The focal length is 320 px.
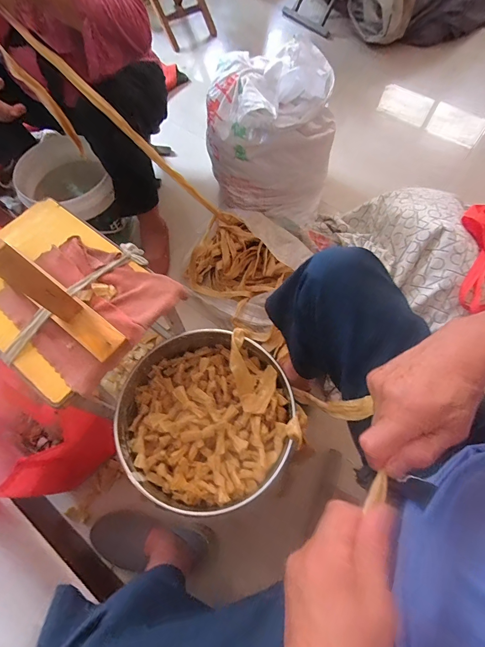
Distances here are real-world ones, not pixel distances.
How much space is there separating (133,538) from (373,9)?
7.076ft

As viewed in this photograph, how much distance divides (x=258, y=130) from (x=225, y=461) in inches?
28.80

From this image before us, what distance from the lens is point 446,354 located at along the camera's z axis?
0.894 feet

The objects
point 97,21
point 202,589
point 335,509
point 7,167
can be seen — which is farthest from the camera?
point 7,167

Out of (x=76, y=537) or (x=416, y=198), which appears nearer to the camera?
(x=76, y=537)

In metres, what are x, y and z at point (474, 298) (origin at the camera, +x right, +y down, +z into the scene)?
(0.554, -0.059, 0.770)

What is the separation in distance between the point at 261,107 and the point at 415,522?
2.611 feet

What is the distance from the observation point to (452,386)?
0.838ft

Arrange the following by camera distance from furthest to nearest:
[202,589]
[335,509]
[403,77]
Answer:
[403,77], [202,589], [335,509]

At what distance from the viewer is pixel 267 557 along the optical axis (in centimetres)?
71.8

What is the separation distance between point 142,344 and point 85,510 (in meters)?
0.410

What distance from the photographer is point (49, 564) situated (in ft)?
1.919

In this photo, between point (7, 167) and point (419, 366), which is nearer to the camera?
point (419, 366)

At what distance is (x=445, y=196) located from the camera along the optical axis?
887 mm

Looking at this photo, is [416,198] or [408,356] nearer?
[408,356]

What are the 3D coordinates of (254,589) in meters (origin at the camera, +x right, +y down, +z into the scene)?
(0.025, 0.573, 0.696)

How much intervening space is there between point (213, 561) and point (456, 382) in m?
0.673

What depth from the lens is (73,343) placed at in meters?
0.461

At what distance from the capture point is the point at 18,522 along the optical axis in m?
0.621

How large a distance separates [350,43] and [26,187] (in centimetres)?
167.1

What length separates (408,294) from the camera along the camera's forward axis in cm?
81.1

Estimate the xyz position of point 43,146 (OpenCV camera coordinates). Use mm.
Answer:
(-569, -505, 920)

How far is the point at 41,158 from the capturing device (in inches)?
36.67
